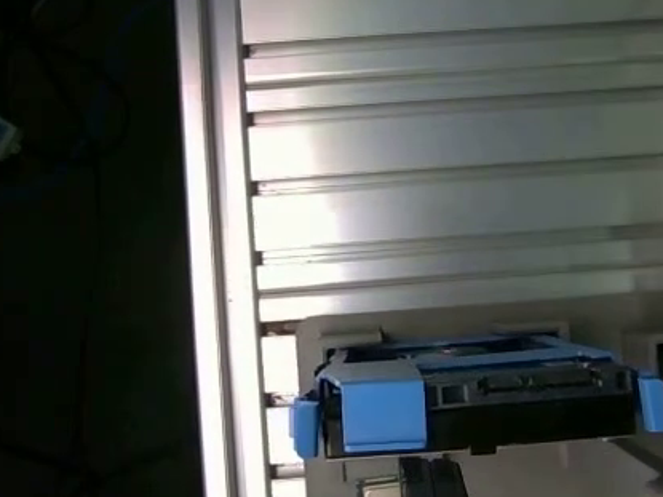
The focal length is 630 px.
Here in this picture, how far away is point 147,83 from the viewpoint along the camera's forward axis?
1.220 meters

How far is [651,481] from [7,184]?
124.9 cm

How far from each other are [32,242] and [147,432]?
41.1 centimetres

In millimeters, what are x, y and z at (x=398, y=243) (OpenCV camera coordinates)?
(38, -3, 355)

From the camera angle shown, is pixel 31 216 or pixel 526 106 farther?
pixel 31 216

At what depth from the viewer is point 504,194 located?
35.1 cm

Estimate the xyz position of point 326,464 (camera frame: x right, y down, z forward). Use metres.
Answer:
(-0.002, 0.116, 0.341)

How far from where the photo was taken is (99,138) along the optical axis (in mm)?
1218

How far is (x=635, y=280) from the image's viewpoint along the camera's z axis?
13.54 inches

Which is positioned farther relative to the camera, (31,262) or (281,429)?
(31,262)

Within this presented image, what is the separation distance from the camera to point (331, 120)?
360 mm

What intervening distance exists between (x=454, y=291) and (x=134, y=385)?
97.3cm

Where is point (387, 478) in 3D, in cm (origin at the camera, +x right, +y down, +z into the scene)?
(3.0, 12.1, 33.0)

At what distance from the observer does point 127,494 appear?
119.1 centimetres

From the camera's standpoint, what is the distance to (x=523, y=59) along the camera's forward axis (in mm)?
354

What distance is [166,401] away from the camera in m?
1.190

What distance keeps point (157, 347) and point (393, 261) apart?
928 mm

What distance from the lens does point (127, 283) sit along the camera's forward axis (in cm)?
120.3

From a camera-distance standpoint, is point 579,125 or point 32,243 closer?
point 579,125

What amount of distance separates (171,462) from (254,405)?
36.20 inches

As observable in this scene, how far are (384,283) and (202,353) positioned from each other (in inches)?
4.29
